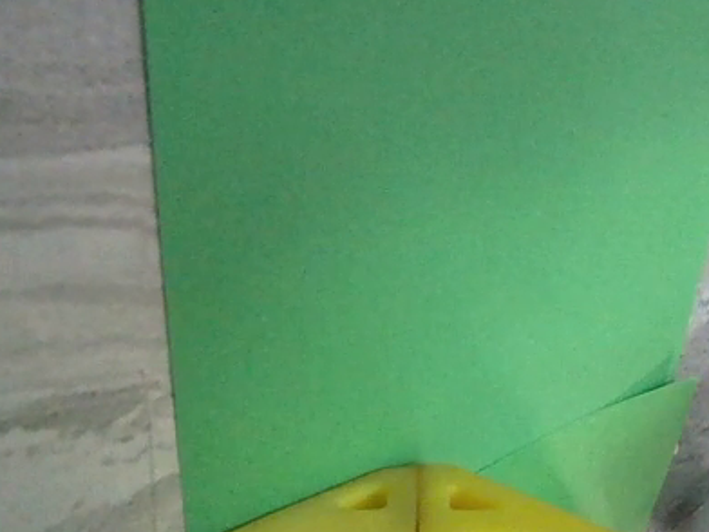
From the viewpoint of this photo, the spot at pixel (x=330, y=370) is 7.7 cm away.
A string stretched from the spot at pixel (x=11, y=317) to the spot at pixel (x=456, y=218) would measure 4.8 cm.
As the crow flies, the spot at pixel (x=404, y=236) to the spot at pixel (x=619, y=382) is 6.9 cm.
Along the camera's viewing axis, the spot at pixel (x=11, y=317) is 5.4 cm out.
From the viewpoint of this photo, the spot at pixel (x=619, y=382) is 12.6 cm away.
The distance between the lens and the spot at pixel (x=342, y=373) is 7.9 cm.
